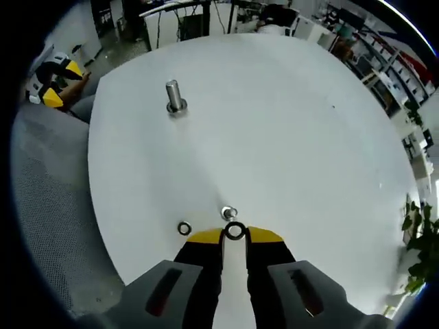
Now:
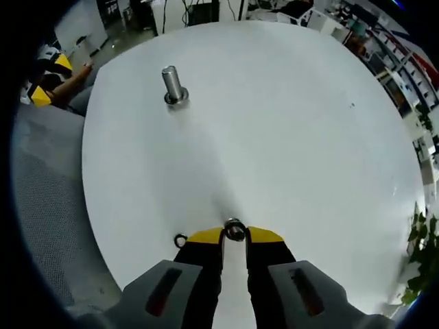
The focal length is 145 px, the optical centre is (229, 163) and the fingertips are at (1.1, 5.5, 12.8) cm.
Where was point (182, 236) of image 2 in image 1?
[185, 226]
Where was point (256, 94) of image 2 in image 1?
[245, 103]
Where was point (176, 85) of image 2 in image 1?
[177, 96]
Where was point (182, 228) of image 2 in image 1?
[185, 219]
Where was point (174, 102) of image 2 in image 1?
[175, 111]
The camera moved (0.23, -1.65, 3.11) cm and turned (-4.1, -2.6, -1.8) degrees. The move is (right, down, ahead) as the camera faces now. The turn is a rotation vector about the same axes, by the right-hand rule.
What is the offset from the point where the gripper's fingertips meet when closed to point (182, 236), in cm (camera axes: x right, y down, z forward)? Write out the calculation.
Match in image 1: (185, 226)
Lens distortion: too large to triangulate
Depth ≈ 14.8 cm
Right of the camera ≈ -5.5 cm
Down from the camera ≈ 8.5 cm
From the fingertips = (right, down, depth) - fingertips = (-5.5, 8.5, 14.8) - (1.1, 5.5, 12.8) = (-6.6, 3.0, 2.0) cm
Between the fingers? no
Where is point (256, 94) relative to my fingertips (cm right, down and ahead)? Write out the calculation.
Match in image 1: (245, 103)
Lens distortion: small
Without the rotation = (245, 103) rotated by (4.1, 2.6, 1.8) degrees = (254, 91)
Disparity in y = 91 - 94 = -3 px, too small to triangulate
Depth ≈ 21.3 cm
Right of the camera ≈ 4.4 cm
Down from the camera ≈ -11.2 cm
From the fingertips = (right, down, depth) - fingertips = (4.4, -11.2, 21.3) - (1.1, 5.5, 12.8) = (3.3, -16.7, 8.5) cm
Between the fingers? no
